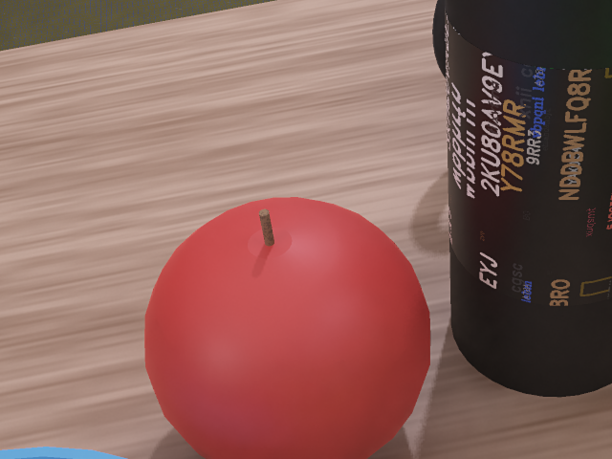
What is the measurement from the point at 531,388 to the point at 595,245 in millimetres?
60

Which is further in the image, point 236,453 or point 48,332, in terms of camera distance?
point 48,332

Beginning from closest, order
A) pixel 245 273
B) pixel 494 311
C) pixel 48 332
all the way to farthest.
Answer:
1. pixel 245 273
2. pixel 494 311
3. pixel 48 332

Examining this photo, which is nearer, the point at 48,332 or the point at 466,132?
the point at 466,132

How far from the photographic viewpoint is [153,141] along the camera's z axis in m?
0.401

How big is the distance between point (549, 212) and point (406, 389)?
2.23 inches

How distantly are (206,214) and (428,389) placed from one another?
11.7 cm

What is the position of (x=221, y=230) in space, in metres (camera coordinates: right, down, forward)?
(-0.022, 0.000, 0.250)

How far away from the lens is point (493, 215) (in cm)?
24.7

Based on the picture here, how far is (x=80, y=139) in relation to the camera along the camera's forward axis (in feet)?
1.340

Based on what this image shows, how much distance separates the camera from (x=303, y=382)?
22.8cm

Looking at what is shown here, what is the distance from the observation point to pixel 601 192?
231 millimetres

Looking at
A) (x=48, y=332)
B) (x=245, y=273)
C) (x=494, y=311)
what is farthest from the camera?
(x=48, y=332)

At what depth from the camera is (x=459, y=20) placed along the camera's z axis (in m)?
0.221

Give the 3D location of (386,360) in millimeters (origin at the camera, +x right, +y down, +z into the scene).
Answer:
(20, 32, 235)

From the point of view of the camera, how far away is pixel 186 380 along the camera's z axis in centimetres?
23.6

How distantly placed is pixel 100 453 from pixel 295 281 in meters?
0.068

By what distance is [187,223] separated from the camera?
1.183 ft

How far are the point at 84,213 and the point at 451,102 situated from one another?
0.180m

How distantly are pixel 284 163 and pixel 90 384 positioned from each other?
12.1 cm

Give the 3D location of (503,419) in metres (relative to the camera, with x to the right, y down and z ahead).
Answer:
(0.058, 0.055, 0.281)

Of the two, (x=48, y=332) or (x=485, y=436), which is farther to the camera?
(x=48, y=332)

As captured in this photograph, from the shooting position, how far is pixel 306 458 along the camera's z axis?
0.238m
